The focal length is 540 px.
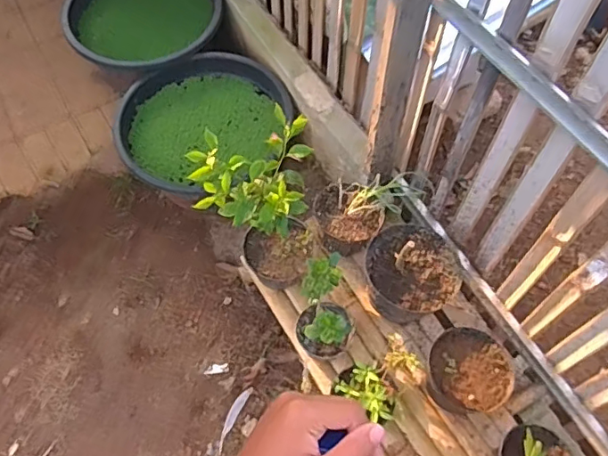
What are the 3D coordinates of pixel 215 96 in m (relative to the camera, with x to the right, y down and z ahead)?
(-0.301, -0.446, 1.825)

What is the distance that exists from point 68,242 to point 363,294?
101.5 centimetres

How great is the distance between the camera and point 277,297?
1396mm

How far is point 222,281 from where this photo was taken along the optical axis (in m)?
1.67

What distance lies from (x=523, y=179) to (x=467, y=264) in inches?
14.92

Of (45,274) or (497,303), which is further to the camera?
(45,274)

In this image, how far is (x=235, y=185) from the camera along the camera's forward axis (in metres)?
1.21

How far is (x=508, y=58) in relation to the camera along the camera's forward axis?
93.0 centimetres

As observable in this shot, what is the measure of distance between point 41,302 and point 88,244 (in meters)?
0.23

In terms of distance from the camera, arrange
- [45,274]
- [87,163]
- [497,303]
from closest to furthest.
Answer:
[497,303] → [45,274] → [87,163]

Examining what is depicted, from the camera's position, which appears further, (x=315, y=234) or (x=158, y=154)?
(x=158, y=154)

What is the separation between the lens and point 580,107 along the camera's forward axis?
84.7cm

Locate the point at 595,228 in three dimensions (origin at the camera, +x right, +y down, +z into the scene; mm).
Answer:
(513, 1, 948)

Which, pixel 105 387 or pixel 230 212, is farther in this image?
pixel 105 387

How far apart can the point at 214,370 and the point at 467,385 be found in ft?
2.38

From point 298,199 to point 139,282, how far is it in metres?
0.78

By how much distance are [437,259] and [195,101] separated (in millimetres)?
1006

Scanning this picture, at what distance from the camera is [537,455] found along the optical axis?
1048 millimetres

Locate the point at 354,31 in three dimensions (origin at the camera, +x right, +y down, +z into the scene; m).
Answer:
(0.135, -0.528, 1.447)

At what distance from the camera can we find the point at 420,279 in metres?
1.25

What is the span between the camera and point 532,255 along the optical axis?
44.93 inches

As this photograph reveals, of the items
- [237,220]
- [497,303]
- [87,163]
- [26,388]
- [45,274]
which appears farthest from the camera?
[87,163]

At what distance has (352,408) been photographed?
41.3 cm
